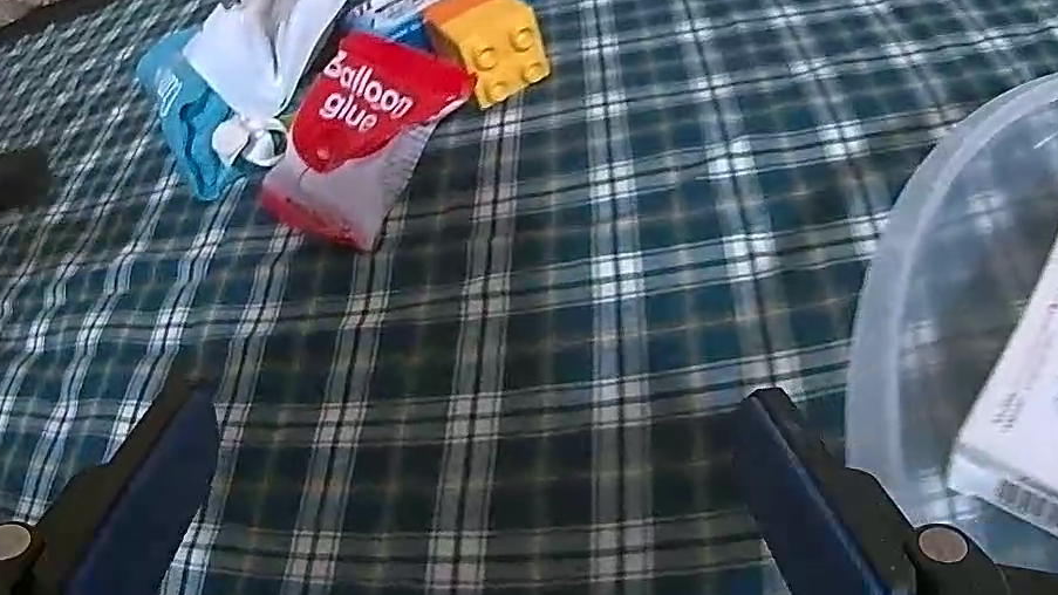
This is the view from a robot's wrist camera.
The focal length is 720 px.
Measure longest side of the red glue pack. [mm] Leave out the unit.
=> 75
